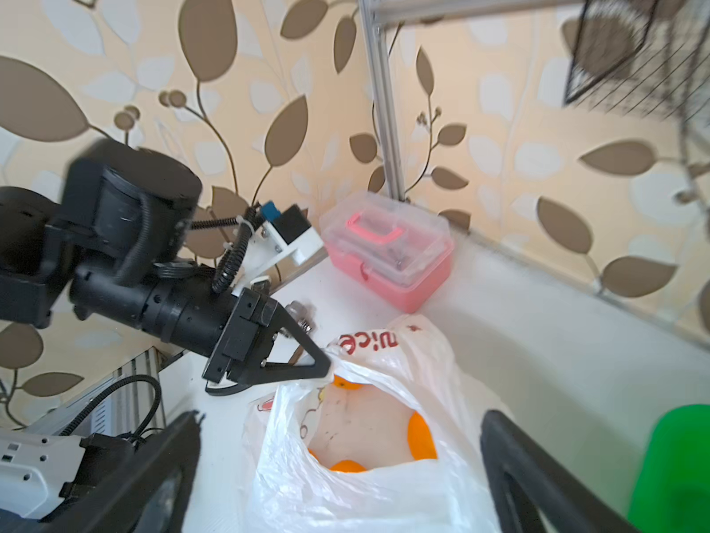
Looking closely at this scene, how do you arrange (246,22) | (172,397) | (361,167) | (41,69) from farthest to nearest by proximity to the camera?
(361,167), (172,397), (246,22), (41,69)

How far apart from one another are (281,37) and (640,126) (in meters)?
0.576

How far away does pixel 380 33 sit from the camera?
24.98 inches

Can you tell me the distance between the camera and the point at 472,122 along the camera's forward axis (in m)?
0.554

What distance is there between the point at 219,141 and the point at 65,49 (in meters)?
0.233

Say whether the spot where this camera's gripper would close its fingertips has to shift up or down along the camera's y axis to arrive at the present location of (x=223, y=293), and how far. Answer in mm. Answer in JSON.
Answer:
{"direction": "up", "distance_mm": 29}

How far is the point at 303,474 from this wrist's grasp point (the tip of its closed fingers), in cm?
19.3

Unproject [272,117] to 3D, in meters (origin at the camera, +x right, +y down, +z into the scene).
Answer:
(-0.172, -0.288, 0.603)

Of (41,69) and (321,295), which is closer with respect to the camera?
(41,69)

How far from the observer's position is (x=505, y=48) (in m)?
0.453

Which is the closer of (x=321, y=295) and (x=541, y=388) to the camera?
(x=541, y=388)

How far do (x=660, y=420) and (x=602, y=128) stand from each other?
13.32 inches

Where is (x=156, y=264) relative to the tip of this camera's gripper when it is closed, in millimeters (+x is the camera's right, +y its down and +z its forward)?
(-138, -51, 110)

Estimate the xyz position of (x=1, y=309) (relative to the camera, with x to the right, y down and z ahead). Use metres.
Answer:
(-0.223, 0.026, 0.175)

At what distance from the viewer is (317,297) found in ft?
2.167

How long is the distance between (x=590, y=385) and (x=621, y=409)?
3.7 centimetres

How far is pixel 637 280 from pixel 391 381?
0.464 m

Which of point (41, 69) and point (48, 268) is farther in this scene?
point (41, 69)

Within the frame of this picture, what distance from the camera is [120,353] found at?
0.628 meters

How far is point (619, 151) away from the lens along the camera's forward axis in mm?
417

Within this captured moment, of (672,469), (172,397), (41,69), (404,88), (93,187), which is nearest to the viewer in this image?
(93,187)

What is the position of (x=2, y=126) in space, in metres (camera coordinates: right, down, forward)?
(-0.503, -0.185, 0.391)

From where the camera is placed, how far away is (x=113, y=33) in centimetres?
41.9

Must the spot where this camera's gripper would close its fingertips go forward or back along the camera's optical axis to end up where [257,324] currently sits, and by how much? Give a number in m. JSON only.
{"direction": "forward", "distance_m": 0.134}

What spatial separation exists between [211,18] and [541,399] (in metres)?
0.753

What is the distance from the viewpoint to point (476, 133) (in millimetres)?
556

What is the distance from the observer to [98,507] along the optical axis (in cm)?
6.1
